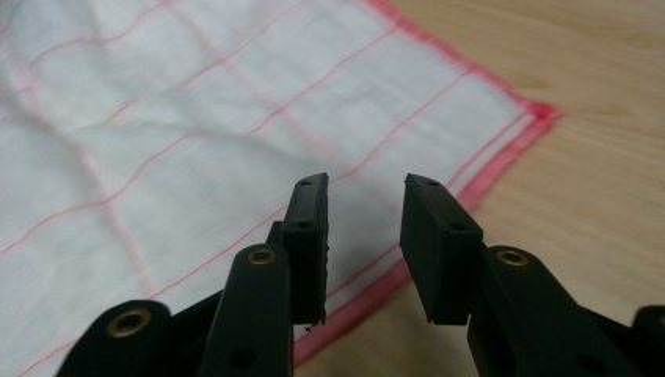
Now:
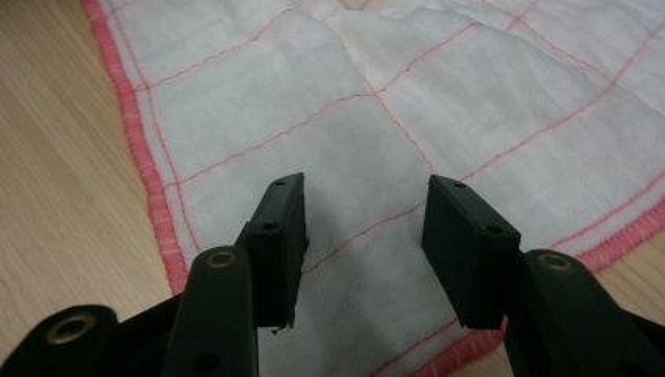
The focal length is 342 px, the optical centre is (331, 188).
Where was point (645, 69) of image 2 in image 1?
[374, 147]
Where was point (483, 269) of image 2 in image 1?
on the gripper
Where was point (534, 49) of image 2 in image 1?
[270, 150]
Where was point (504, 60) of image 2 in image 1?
[240, 170]
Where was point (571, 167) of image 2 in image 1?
hidden
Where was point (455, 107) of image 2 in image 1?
[186, 239]
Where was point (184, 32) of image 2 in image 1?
out of view
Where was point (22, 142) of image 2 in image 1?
out of view
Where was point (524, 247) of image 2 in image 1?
on the gripper
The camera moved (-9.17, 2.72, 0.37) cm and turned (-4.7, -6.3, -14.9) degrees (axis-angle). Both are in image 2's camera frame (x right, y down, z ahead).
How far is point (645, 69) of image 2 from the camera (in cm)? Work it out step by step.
Same point in image 1: (374, 147)
Lens distortion: small
Corrected for the turn = (374, 147) rotated by (4.7, 6.3, 14.9) degrees = (426, 135)
Parallax in x = 426 - 645 = -219 px
Pixels from centre = 426 - 331 = 95 px
Depth = (focal length * move right - pixels from centre * move ahead) / parallax = (342 * (-9.17) - 95 * 0.37) / (-219) = (-3136.14 - 35.15) / (-219) = -3171.29 / (-219) = 14.5 cm
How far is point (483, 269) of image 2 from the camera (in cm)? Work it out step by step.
Same point in image 1: it moves with the camera, so can't triangulate
Depth ≈ 6.8 cm
